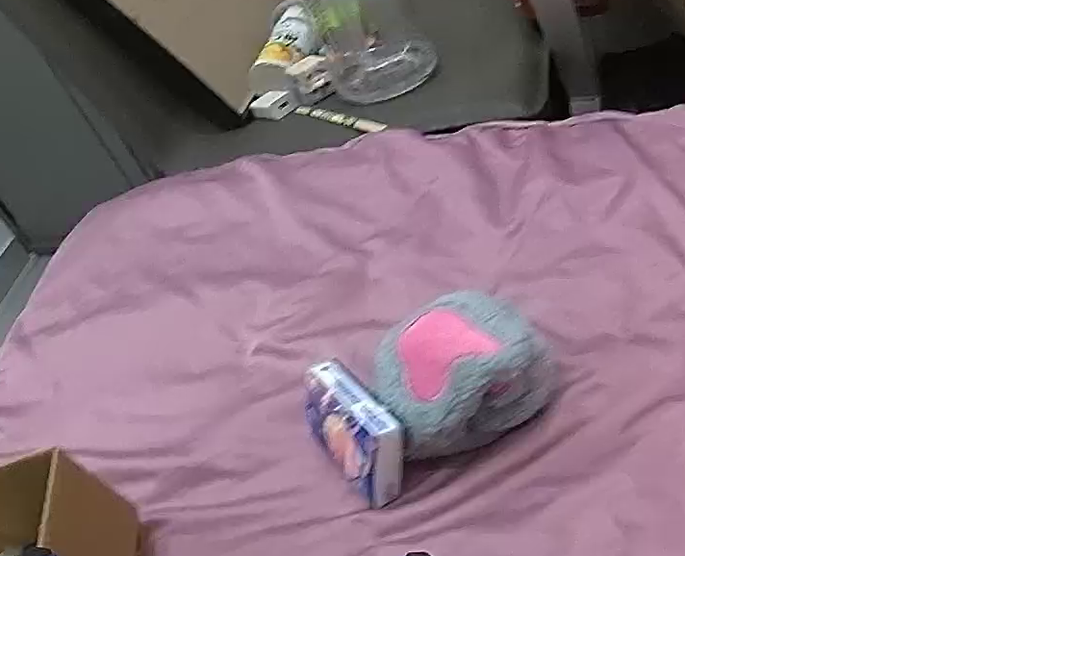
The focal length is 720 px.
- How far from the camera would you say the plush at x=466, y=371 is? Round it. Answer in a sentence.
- The z-distance from the camera to the plush at x=466, y=371 is 34 cm.
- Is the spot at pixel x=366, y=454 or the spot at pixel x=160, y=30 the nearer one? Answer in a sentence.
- The spot at pixel x=366, y=454 and the spot at pixel x=160, y=30 differ in depth, and the closer of them is the spot at pixel x=366, y=454.
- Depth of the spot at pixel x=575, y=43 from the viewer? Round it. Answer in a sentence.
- From the viewpoint of this photo, the spot at pixel x=575, y=43 is 70 cm away.
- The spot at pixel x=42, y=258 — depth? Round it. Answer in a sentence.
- Looking through the camera, the spot at pixel x=42, y=258 is about 172 cm away.
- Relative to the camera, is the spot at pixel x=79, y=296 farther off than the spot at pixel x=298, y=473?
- yes
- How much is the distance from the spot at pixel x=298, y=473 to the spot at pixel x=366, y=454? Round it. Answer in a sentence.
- The spot at pixel x=298, y=473 and the spot at pixel x=366, y=454 sit about 7 cm from each other.
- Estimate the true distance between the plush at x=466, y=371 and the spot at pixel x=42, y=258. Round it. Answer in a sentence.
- Taking depth into account, the plush at x=466, y=371 and the spot at pixel x=42, y=258 are 161 cm apart.
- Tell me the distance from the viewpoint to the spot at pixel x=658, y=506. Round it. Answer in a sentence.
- Relative to the camera, the spot at pixel x=658, y=506 sits at a depth of 30 cm.
